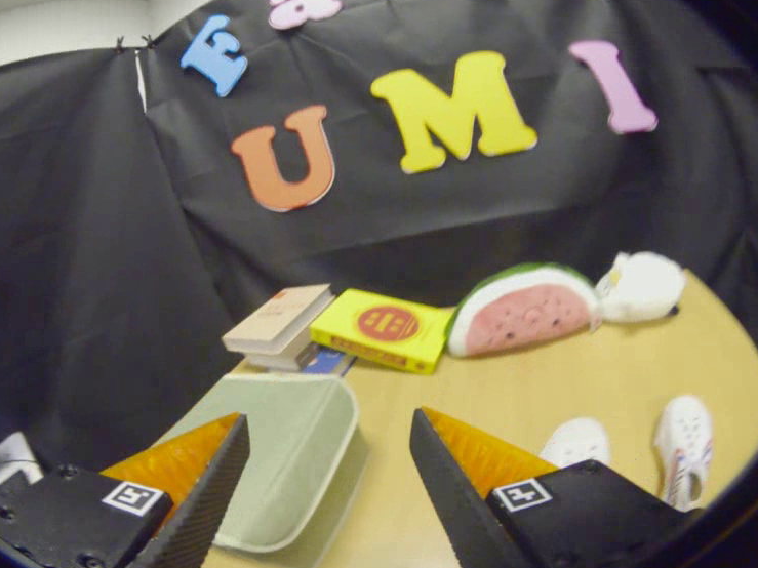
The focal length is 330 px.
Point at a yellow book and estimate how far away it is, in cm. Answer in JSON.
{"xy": [375, 326], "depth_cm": 59.8}
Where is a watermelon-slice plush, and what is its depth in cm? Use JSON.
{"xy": [530, 303], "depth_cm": 48.8}
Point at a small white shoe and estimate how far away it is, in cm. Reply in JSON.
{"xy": [575, 444], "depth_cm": 25.8}
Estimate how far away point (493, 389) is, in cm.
43.7
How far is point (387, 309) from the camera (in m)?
0.634
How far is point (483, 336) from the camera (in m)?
0.523
